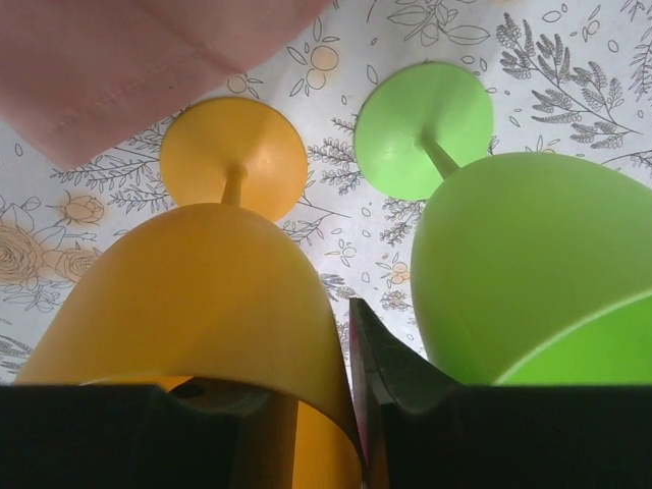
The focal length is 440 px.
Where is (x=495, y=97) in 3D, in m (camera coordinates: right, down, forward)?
(0.087, -0.075, 0.222)

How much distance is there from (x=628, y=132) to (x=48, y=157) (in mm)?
302

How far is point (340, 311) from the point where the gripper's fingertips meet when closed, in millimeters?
151

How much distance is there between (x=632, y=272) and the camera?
76 mm

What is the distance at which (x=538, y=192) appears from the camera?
10.5 cm

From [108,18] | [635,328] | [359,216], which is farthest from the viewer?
[359,216]

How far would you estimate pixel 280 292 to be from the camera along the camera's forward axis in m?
0.104

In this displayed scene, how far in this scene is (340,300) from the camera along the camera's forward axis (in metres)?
0.292

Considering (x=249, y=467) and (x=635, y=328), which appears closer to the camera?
(x=249, y=467)

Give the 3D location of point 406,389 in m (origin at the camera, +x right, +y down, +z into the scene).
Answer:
(0.014, 0.025, 0.073)

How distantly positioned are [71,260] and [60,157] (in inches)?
2.99

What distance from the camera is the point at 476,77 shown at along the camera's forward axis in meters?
0.215

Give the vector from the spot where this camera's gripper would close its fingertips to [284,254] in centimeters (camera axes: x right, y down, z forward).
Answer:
(-1.2, -1.8, -3.1)

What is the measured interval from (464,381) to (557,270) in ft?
0.102

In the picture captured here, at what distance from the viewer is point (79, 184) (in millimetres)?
224

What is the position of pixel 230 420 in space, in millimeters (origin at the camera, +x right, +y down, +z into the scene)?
(-12, 22, 55)

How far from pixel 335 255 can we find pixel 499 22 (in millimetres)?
149

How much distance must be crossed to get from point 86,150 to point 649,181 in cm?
31.4

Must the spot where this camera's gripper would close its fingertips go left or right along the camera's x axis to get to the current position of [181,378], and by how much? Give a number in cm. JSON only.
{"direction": "left", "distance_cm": 2.7}

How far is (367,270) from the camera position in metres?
0.279

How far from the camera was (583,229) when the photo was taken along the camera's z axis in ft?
0.293

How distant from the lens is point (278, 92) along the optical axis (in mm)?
209

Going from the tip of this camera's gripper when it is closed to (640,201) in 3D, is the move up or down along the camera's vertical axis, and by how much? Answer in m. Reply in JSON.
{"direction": "up", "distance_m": 0.030}

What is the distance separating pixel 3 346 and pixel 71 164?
161 millimetres

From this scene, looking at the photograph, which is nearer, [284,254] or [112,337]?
[112,337]

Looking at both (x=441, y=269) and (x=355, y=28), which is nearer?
(x=441, y=269)

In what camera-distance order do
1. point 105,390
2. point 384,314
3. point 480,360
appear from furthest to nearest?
1. point 384,314
2. point 480,360
3. point 105,390
